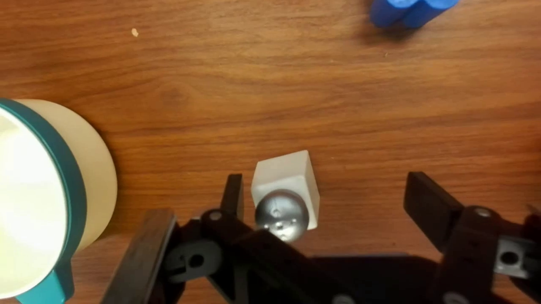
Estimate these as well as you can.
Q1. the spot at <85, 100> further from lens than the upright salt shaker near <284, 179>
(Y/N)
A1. Y.

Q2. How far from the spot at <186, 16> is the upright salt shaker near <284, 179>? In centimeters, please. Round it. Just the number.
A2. 14

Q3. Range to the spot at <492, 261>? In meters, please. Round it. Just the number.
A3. 0.09

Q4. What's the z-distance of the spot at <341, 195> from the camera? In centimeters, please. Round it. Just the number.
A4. 22

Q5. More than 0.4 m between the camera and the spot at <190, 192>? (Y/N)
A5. N.

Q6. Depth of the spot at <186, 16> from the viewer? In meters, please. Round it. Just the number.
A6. 0.21

